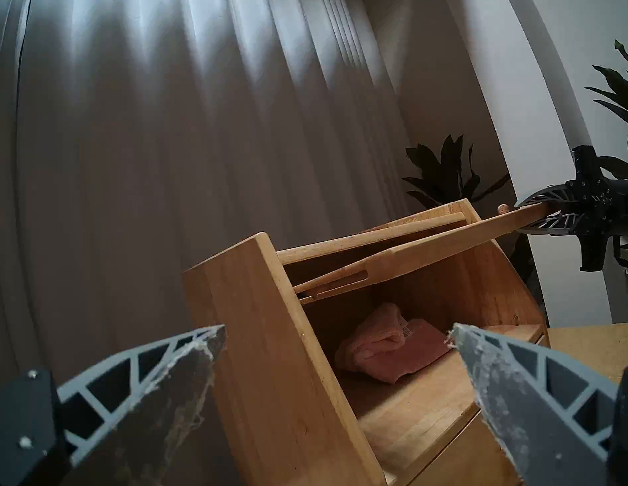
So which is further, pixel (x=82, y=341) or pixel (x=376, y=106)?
Pixel (x=376, y=106).
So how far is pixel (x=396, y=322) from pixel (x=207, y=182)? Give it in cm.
100 centimetres.
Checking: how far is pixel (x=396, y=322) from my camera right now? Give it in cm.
46 centimetres.
